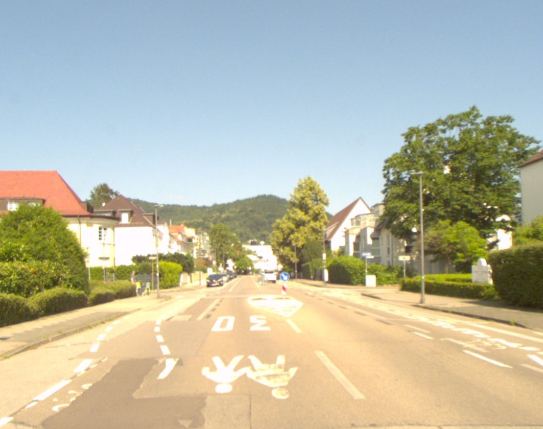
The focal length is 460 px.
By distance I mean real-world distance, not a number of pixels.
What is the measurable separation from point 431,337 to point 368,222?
1767 inches

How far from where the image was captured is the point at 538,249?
16.6 meters

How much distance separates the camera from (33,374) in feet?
24.1

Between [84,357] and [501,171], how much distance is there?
42292mm

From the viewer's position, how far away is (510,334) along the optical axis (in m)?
9.94

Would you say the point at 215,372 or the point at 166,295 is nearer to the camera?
the point at 215,372

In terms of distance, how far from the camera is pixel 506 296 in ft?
61.0

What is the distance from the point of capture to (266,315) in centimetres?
1396

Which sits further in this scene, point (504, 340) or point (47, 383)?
point (504, 340)

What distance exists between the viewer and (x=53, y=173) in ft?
159

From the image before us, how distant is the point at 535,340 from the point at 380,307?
7.46 meters

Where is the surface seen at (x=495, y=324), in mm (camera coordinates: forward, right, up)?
(11688, 5486, -2787)

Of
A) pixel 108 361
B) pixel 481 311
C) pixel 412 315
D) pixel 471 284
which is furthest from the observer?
pixel 471 284

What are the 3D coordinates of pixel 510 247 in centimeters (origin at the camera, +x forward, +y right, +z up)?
(1829, 891, -140)

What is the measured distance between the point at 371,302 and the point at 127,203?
58870 mm

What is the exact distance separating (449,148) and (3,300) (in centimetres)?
4003

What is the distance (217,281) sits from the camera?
49574 mm

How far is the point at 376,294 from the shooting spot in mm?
24201

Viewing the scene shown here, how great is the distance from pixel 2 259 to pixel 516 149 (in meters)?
40.6

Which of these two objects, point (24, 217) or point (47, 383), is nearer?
point (47, 383)

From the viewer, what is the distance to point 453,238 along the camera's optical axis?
31.2 meters

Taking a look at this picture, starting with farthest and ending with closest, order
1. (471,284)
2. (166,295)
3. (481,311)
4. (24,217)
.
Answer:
1. (166,295)
2. (471,284)
3. (24,217)
4. (481,311)

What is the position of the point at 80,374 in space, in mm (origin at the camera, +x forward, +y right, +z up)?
(7293, -3217, -2685)
